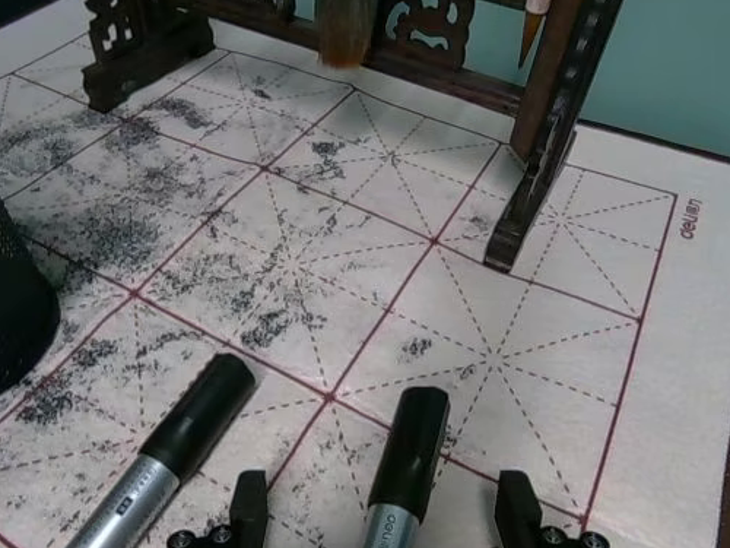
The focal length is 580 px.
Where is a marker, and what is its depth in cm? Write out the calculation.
Pixel: (181, 442)
Opposite edges: (102, 500), (144, 533)
Span in pixels = √((144 - 102)² + (533 - 500)²) = 53 px
Actual span ≈ 1.6 cm
Distance from the camera = focal length × actual span / span in pixels = 580 × 1.6 / 53 = 17.5 cm
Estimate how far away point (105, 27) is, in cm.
31.9
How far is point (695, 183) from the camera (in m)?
0.310
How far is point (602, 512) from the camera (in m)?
0.193
